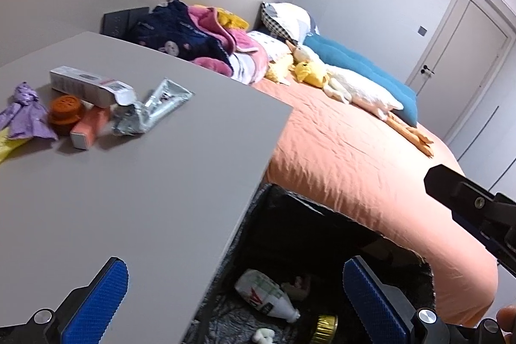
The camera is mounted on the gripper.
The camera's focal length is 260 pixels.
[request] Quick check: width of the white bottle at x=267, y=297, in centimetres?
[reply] 6.4
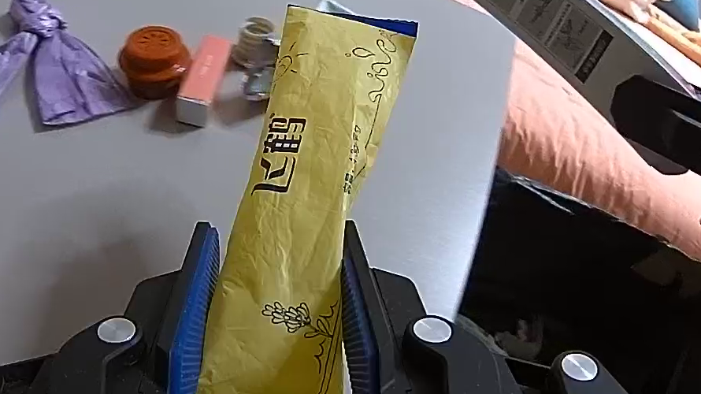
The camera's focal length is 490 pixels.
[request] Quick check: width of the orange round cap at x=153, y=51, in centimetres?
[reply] 4.2
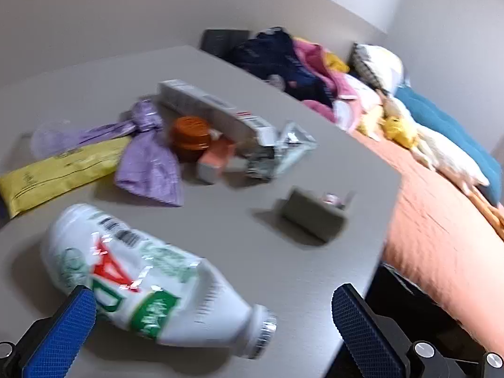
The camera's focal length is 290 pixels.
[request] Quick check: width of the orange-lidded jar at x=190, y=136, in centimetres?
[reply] 4.0
